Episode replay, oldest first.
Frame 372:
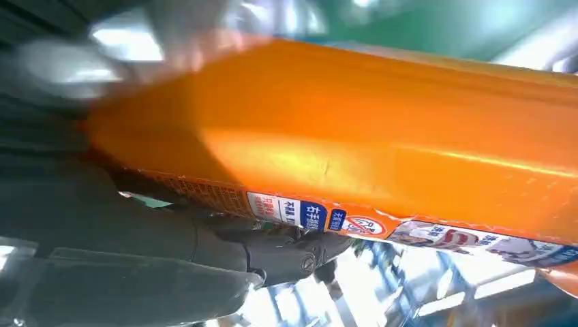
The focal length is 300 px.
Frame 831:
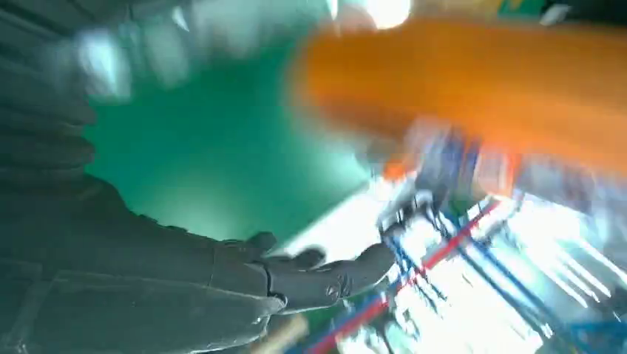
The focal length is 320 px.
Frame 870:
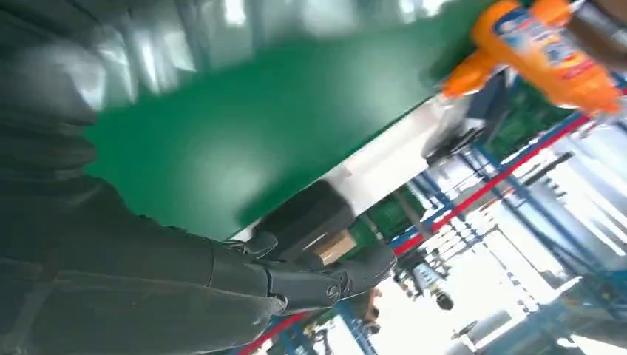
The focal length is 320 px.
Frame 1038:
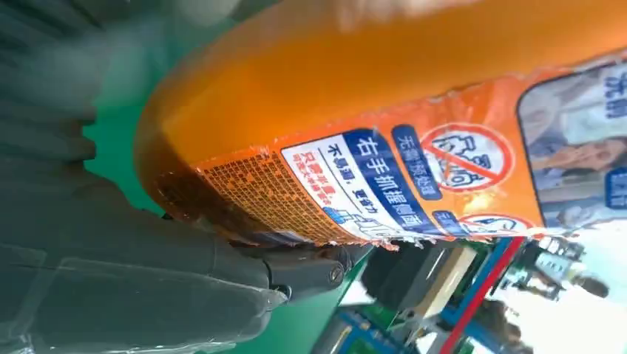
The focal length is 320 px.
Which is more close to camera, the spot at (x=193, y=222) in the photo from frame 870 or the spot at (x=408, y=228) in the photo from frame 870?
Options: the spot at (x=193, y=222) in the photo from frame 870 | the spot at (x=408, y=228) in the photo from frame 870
the spot at (x=193, y=222) in the photo from frame 870

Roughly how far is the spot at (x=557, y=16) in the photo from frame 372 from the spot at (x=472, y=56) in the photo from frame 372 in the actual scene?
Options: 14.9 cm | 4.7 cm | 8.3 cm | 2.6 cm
14.9 cm

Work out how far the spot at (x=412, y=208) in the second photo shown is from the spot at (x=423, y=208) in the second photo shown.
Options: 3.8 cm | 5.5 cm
3.8 cm

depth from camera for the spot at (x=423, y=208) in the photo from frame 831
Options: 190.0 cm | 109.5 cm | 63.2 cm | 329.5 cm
109.5 cm

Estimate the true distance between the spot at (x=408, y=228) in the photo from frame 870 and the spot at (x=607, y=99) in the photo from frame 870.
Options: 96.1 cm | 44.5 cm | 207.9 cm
207.9 cm

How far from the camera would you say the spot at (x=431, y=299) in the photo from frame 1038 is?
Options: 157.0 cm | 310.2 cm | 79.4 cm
79.4 cm

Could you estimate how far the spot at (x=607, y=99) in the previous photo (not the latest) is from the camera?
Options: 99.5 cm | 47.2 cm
47.2 cm

